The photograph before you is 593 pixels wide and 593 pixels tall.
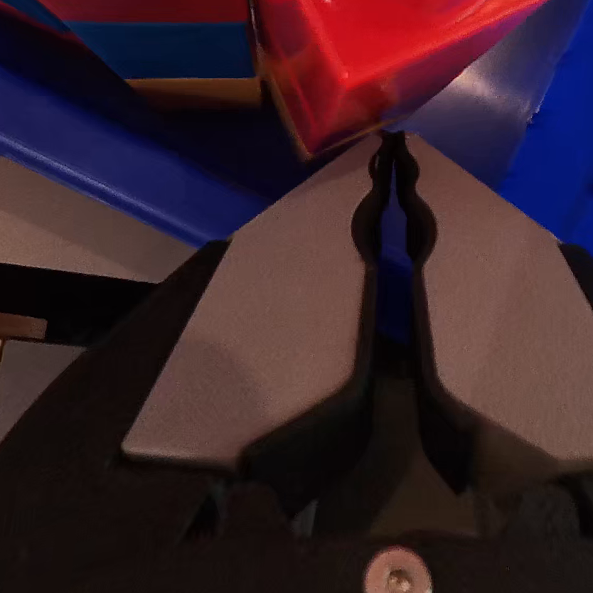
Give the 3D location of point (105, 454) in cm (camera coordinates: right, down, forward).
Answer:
(-2.0, 1.6, 7.3)

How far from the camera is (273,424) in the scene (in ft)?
0.237

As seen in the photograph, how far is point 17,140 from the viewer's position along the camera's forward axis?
5.02 inches

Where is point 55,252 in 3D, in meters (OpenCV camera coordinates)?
(-0.068, -0.015, 0.181)

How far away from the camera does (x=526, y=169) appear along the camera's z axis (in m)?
0.168

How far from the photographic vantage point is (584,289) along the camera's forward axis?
0.267 feet

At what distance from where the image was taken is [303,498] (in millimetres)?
80

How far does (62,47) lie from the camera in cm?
17.3

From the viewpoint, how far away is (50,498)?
0.070 metres

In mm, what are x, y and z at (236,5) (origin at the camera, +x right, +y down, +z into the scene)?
(-10, -49, 91)

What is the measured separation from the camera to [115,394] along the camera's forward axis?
7.9 centimetres

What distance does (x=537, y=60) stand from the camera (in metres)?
0.172
